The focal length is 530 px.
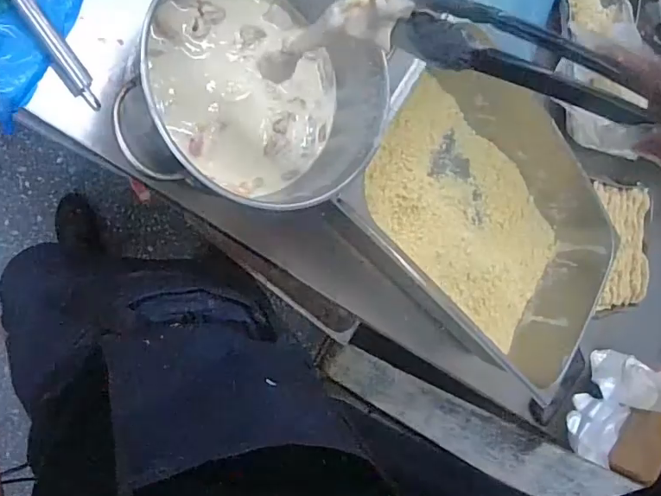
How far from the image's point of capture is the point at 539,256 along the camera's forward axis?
87.9cm

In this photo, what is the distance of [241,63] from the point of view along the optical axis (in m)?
0.53

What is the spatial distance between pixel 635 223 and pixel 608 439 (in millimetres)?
449

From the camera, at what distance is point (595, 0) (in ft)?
2.83

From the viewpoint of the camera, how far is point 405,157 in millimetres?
728

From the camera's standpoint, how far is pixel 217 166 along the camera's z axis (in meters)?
0.54

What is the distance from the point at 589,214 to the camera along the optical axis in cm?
79.5

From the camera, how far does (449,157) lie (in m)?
0.78

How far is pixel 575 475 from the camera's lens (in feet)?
2.74

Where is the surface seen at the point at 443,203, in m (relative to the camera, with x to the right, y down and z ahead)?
(0.166, -0.064, 0.763)

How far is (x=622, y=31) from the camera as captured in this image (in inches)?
34.63

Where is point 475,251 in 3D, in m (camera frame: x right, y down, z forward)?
(0.227, 0.006, 0.810)

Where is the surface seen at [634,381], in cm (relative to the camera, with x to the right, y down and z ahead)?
(62.9, 26.7, 93.1)

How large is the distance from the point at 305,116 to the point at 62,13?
0.957ft
